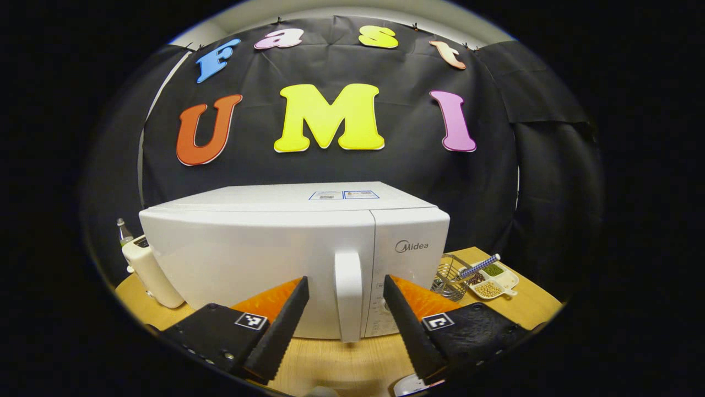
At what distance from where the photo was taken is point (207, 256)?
0.122m

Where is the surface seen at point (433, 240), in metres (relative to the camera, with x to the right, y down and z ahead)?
(0.070, 0.038, 0.136)

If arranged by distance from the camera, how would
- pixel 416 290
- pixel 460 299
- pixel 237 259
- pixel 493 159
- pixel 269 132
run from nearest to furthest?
1. pixel 416 290
2. pixel 237 259
3. pixel 460 299
4. pixel 269 132
5. pixel 493 159

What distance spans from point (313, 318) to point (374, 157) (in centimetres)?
47.7

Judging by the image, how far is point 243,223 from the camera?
0.120m

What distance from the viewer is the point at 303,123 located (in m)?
0.471

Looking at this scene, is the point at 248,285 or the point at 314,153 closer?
the point at 248,285

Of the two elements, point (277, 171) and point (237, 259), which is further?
point (277, 171)

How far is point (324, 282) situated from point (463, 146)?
64.7 centimetres

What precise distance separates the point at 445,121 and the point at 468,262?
52.3 cm

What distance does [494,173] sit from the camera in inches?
20.66

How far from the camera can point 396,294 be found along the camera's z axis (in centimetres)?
10.4

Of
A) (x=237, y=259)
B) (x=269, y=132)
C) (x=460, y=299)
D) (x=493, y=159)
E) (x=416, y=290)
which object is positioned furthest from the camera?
(x=493, y=159)

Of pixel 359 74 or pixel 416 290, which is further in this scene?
pixel 359 74

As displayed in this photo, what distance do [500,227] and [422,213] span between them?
74.9 cm

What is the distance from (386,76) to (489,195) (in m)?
0.646

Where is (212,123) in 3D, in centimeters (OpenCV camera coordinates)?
(-46.5, -29.7, 39.8)

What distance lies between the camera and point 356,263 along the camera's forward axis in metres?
0.122

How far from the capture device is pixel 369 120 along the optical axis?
0.493m

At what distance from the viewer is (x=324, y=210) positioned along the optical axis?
14.5 cm

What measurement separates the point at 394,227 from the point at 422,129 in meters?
0.515

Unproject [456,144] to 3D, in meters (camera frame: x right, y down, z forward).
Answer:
(0.374, -0.225, 0.512)

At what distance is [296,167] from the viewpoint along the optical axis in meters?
0.484
